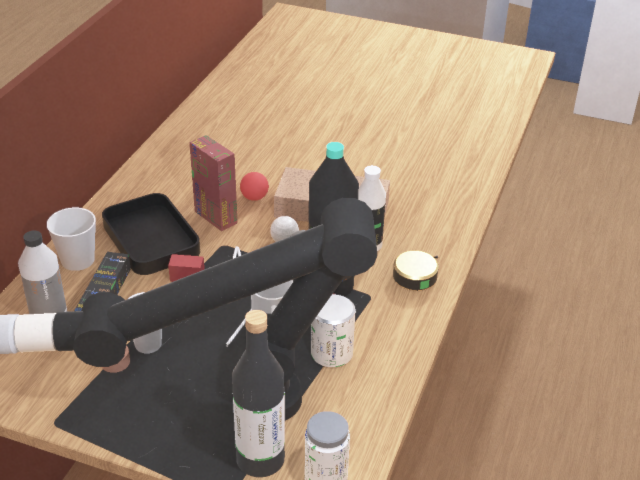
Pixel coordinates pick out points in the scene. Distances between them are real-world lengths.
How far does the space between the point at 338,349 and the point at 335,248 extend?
33.6cm

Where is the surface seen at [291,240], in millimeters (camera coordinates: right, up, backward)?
(-41, -1, -1435)

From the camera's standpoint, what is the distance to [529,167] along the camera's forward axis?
346.1cm

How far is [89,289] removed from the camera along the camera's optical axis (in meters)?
1.802

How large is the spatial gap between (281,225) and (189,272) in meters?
0.207

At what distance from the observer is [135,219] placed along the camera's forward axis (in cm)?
202.7

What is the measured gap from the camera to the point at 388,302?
1.846 meters

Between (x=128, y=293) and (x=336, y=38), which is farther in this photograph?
(x=336, y=38)

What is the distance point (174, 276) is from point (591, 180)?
197.2cm

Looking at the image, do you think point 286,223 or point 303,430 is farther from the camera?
point 286,223

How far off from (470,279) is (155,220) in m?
1.253

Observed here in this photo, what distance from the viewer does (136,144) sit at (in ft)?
7.669

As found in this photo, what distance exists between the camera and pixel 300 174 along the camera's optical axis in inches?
81.62

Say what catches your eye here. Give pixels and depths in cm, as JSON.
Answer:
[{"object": "ball", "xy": [254, 186], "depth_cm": 204.9}, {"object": "box", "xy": [214, 182], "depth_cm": 194.2}]

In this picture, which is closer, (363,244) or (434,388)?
(363,244)

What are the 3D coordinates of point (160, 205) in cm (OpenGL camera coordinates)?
(-33.3, 7.2, -206.6)

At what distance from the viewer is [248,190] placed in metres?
2.053

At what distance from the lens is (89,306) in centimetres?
151.9
